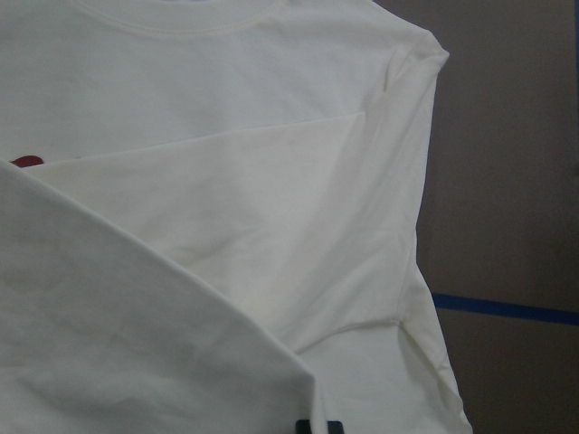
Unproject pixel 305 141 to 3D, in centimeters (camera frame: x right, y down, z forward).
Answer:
(1.1, -5.3, 28.8)

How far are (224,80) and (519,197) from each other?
243 millimetres

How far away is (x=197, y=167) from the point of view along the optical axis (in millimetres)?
262

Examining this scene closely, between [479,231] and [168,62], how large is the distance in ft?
0.820

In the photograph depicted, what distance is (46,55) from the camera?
253mm

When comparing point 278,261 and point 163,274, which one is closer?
point 163,274

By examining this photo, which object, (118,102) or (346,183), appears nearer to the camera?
(118,102)

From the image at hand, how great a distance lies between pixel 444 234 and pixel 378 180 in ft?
0.212

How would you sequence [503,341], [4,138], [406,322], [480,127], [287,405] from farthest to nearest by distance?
[480,127]
[503,341]
[406,322]
[4,138]
[287,405]

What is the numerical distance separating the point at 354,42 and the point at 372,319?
0.670 ft

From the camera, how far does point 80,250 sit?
18.6cm

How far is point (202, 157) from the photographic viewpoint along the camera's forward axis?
26.5 cm

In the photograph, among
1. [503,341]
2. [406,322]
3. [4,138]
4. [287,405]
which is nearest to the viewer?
[287,405]

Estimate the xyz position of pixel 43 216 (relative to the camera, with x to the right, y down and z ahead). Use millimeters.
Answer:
(-109, -1, 187)

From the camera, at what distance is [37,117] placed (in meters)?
0.244

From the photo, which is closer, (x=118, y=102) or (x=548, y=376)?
(x=118, y=102)

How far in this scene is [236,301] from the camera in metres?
0.249

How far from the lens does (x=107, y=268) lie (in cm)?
18.5

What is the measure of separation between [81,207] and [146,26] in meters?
0.149

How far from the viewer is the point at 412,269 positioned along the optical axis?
282 millimetres

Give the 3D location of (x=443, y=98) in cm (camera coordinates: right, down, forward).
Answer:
(12.1, -9.6, 33.2)

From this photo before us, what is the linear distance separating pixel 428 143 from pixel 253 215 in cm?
14.1

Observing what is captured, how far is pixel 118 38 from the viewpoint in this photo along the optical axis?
0.877 ft
